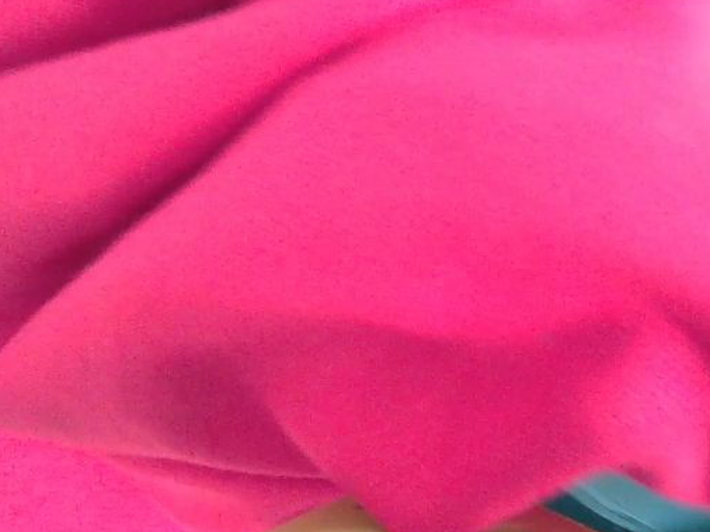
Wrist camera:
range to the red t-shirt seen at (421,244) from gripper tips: 0.052 metres
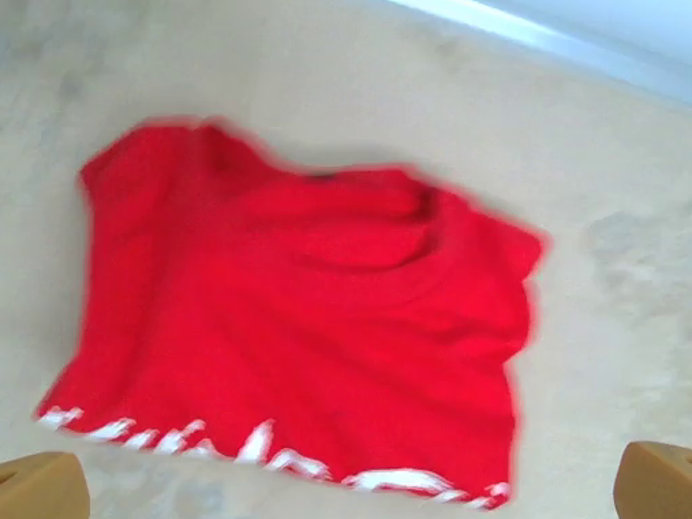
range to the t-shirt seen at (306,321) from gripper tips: 0.182 metres
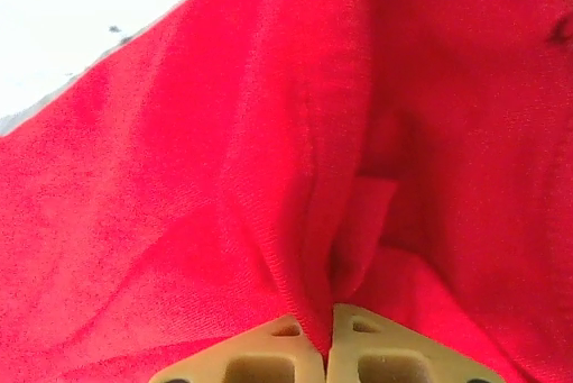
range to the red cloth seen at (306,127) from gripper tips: 0.043 metres
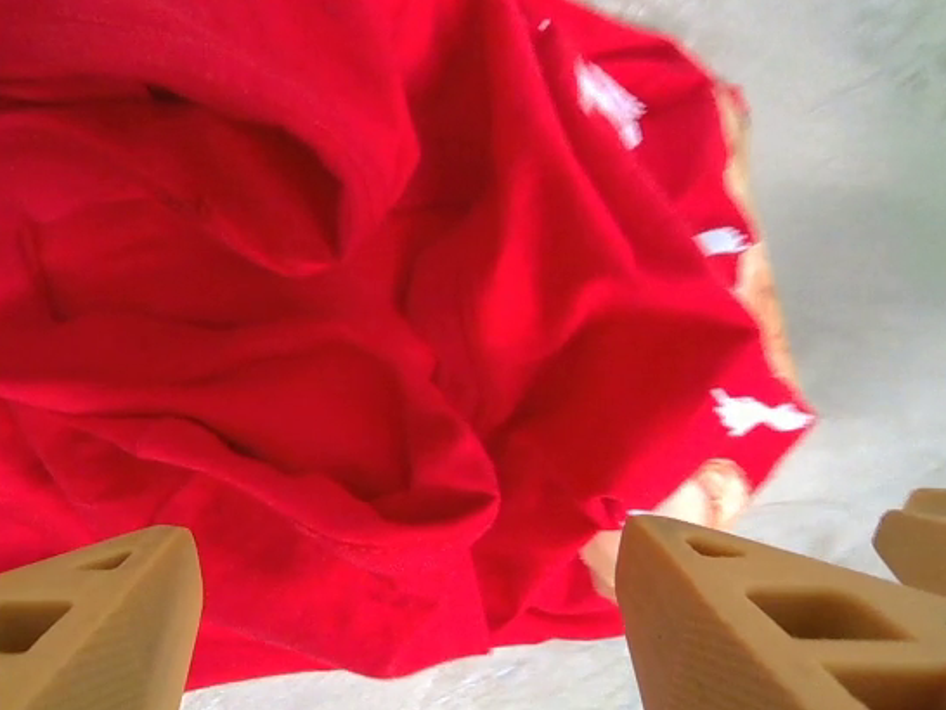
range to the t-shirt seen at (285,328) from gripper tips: 0.081 metres
